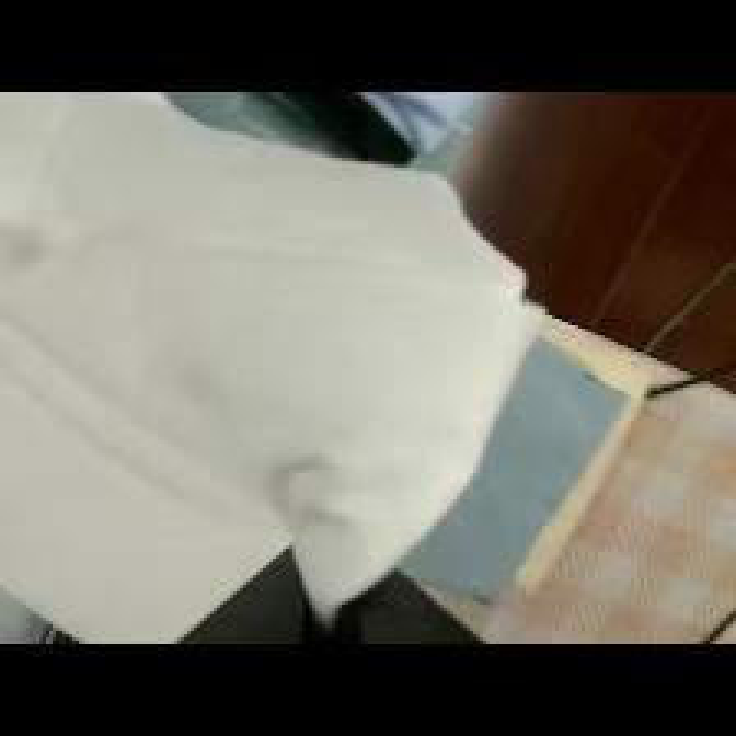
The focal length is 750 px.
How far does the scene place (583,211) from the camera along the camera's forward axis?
4.215ft

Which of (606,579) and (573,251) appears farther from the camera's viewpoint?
(573,251)

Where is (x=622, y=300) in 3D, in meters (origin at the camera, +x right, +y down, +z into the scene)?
(0.537, -0.194, 1.338)

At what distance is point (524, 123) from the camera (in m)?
1.220

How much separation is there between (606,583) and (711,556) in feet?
0.301

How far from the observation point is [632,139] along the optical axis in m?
1.270

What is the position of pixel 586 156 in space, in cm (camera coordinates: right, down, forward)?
(44.6, -42.5, 126.2)

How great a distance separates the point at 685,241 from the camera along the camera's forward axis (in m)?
1.333

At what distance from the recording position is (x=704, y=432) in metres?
0.569

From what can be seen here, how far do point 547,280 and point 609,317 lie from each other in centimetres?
14.0

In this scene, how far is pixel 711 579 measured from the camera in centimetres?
60.8

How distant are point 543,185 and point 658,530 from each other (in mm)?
827

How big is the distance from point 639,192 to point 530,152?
0.214 meters

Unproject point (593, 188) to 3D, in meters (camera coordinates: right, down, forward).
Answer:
(0.463, -0.375, 1.278)

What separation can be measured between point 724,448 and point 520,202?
2.548 feet

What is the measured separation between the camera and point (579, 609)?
1.930ft

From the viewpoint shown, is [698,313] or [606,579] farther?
[698,313]

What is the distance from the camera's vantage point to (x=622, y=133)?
126.4cm

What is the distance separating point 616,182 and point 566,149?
4.28 inches

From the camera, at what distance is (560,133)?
4.070ft
